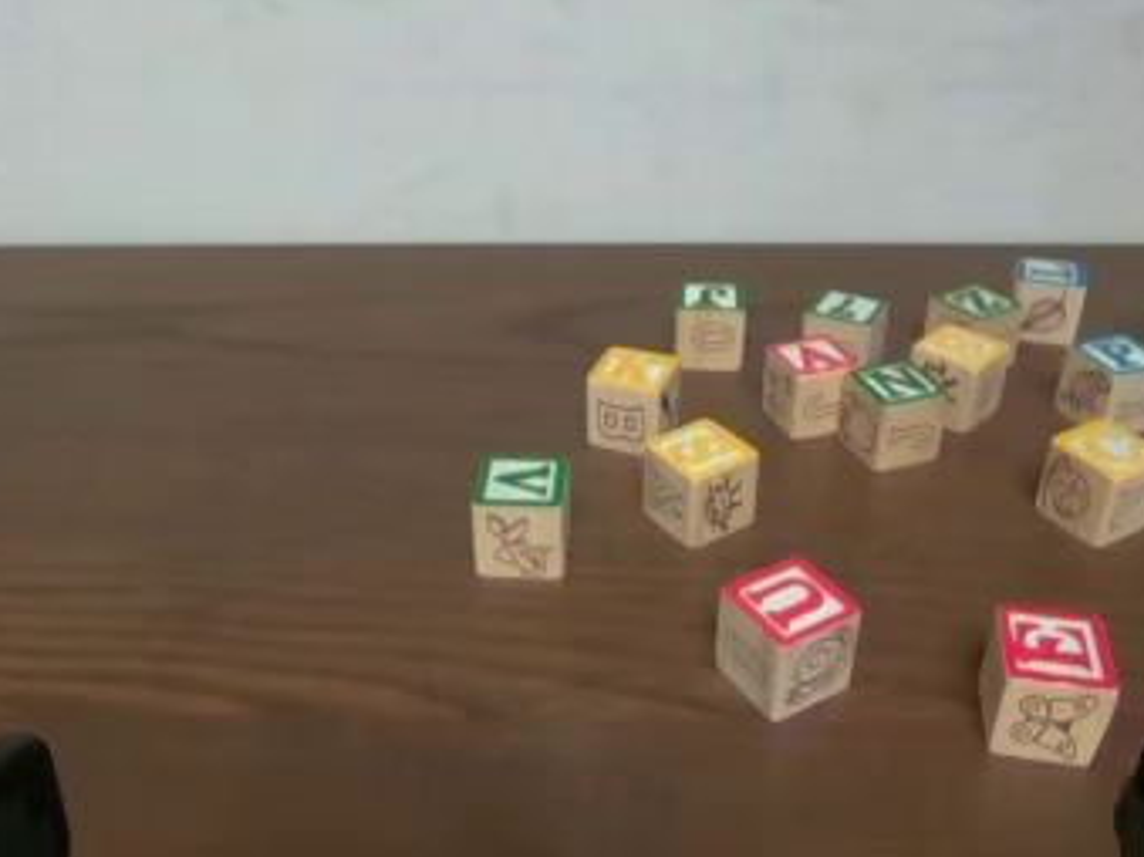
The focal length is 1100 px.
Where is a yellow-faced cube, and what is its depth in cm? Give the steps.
Pixel: (1101, 480)
Edge pixels: (1074, 536), (1126, 430)
Apparent span = √((1126 − 1074)² + (536 − 430)²) = 118 px
Actual span ≈ 4.2 cm
Distance = focal length × actual span ÷ apparent span = 1100 × 4.2 ÷ 118 = 39.2 cm
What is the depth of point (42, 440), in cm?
45.2
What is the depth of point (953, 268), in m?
0.587
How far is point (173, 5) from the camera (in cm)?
56.3
